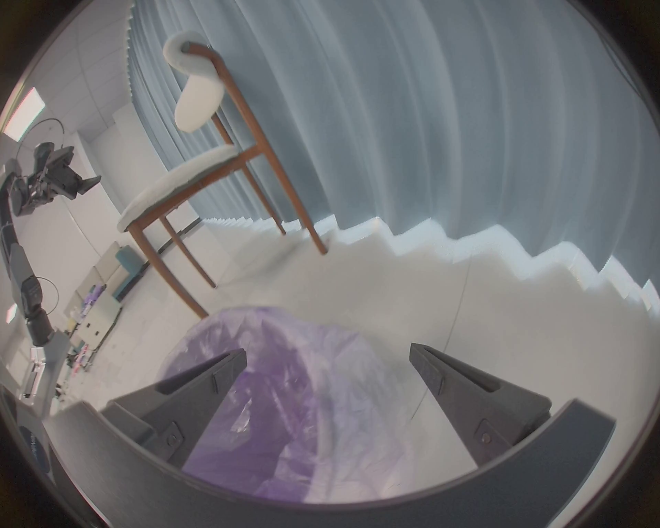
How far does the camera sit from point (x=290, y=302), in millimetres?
514
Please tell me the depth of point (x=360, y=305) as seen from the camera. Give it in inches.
16.4
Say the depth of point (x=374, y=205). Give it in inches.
23.0
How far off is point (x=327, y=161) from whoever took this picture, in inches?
19.1
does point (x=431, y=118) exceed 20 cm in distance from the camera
Yep
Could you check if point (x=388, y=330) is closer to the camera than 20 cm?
Nope
